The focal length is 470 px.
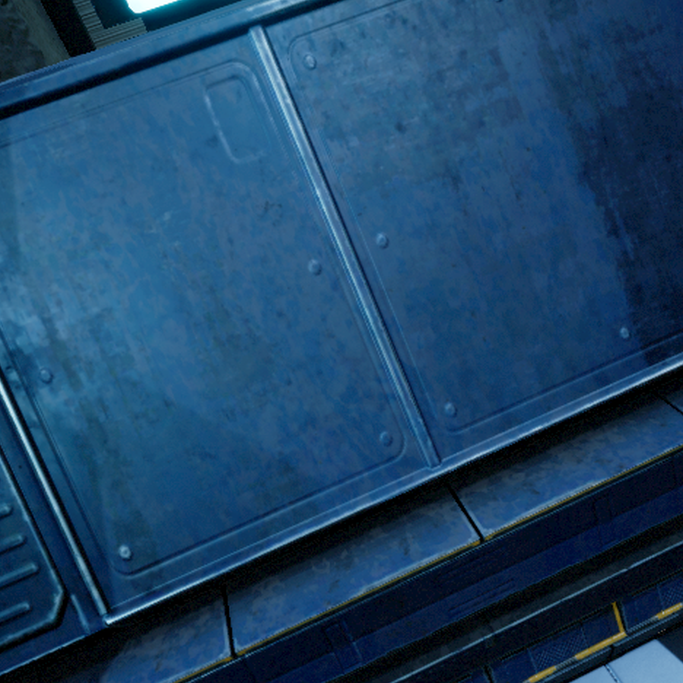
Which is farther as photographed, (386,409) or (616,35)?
(616,35)

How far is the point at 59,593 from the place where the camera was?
2.59 feet

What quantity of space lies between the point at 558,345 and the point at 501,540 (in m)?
0.48

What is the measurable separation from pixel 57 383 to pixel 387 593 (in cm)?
81

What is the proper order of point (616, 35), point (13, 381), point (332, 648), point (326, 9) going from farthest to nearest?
point (332, 648)
point (616, 35)
point (326, 9)
point (13, 381)

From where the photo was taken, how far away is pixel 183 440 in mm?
827

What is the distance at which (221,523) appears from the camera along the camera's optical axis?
83 cm

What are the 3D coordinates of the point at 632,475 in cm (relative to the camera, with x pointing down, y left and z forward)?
(32, -69, 110)

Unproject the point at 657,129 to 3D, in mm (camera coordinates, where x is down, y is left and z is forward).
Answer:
(-414, -621, 954)

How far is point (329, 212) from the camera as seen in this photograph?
877 mm

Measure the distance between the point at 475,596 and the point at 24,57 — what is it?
2758 millimetres

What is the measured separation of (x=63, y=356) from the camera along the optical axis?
81cm

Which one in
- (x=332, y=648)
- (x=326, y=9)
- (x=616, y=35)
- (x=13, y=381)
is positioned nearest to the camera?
(x=13, y=381)

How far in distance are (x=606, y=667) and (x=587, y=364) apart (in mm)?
1514

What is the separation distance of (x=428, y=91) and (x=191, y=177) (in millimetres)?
467

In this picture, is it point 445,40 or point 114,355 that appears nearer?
point 114,355

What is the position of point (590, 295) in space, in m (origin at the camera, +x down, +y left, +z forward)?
(-0.09, -0.48, 0.92)

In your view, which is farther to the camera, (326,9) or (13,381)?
(326,9)

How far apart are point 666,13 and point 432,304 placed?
2.43 feet

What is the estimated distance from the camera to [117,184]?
84 centimetres

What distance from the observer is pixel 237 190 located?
0.86m

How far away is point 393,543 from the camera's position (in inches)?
35.0

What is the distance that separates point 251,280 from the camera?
2.80 feet
